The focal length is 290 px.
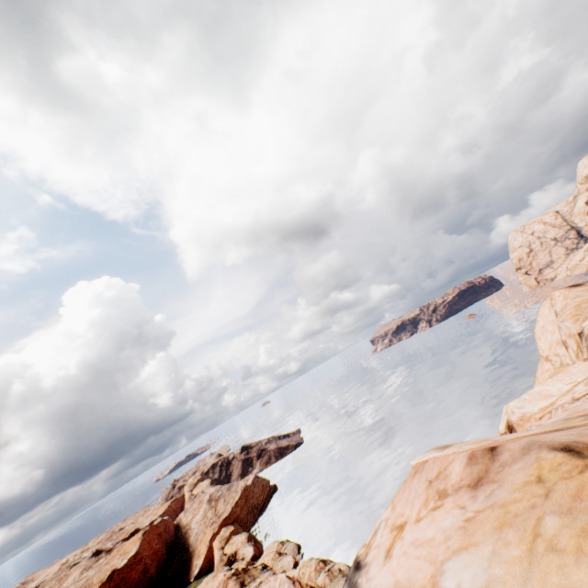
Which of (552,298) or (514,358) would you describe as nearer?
(552,298)

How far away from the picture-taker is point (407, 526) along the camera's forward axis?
4828 mm

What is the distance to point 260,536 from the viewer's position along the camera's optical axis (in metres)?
58.9

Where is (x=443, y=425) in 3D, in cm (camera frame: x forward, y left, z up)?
(6022, -3058, -2700)

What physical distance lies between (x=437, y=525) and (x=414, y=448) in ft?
210

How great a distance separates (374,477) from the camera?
5609 centimetres

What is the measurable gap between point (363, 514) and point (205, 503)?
47.5 meters

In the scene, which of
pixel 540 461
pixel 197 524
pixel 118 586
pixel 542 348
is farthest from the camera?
pixel 197 524

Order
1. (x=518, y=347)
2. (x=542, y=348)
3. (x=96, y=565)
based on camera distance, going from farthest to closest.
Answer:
1. (x=518, y=347)
2. (x=96, y=565)
3. (x=542, y=348)

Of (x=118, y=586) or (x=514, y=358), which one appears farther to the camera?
(x=514, y=358)

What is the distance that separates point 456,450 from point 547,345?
1067 inches

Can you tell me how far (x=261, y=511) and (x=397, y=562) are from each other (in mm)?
79329

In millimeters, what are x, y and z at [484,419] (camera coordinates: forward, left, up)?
(53938, -34975, -23008)

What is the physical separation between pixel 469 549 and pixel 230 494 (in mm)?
84204

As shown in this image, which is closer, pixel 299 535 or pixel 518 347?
pixel 299 535

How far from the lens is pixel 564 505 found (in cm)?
258

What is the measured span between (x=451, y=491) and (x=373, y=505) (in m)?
54.4

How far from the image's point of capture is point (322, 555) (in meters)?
43.2

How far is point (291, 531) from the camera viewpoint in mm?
54062

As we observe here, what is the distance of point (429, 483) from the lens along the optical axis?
524cm

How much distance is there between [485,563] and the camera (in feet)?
9.12

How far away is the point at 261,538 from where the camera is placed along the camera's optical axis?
57.7 meters

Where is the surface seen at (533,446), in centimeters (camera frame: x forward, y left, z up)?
(371, -302, -192)
